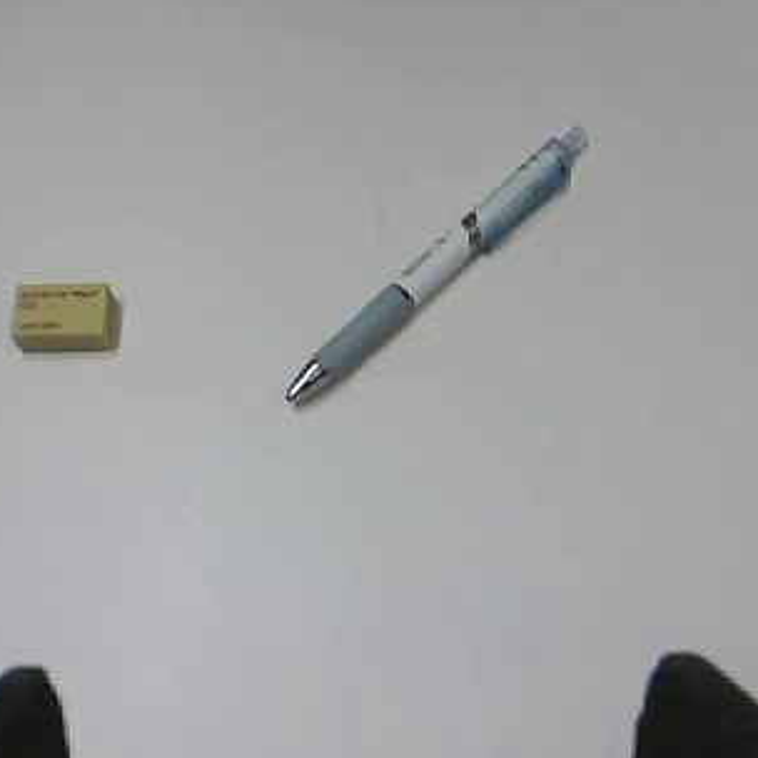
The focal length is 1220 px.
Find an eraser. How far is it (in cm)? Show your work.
Position in the image: (53, 315)
Edges: (16, 317), (118, 317)
Size in the image = 118 - 16 = 102 px
Actual size ≈ 3.4 cm
Distance from the camera = focal length * actual size / size in the image = 1220 * 3.4 / 102 = 40.7 cm
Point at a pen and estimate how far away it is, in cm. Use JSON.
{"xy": [542, 178], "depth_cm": 42.4}
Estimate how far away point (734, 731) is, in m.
0.10
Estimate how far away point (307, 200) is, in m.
0.43
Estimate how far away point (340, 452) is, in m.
0.40
